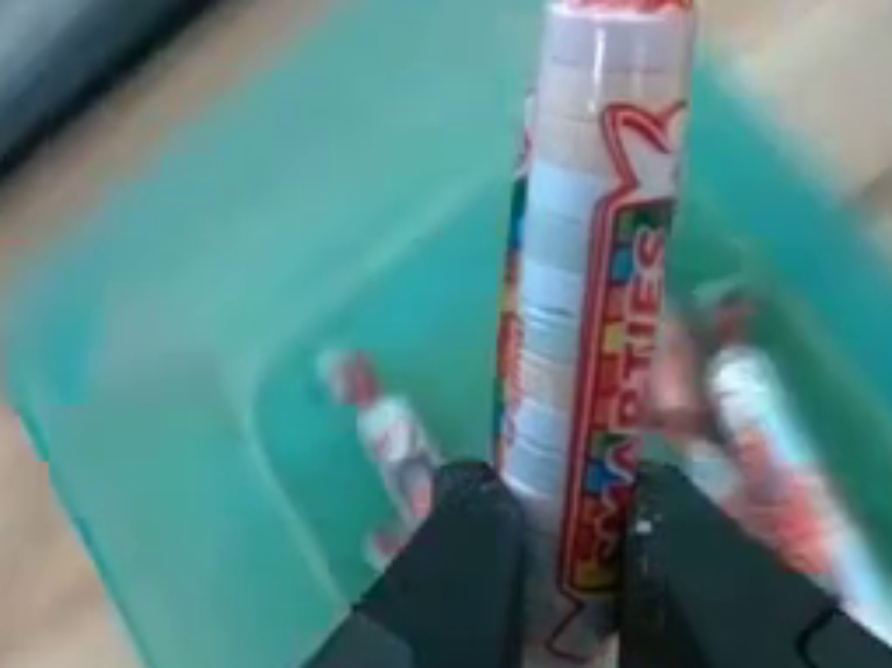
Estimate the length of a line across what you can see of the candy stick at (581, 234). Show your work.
Physical size: about 1.2 cm
Edges: (512, 220), (663, 252)
Size in the image = sqrt((663 - 512)^2 + (252 - 220)^2) = 154 px
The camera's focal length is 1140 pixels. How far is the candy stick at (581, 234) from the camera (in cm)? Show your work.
Depth = focal length * physical size / size in the image = 1140 * 1.2 / 154 = 8.9 cm
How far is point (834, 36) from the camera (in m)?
0.230
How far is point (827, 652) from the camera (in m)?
0.069
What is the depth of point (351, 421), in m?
0.245
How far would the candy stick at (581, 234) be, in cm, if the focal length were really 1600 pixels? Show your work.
Depth = focal length * physical size / size in the image = 1600 * 1.2 / 154 = 12.5 cm
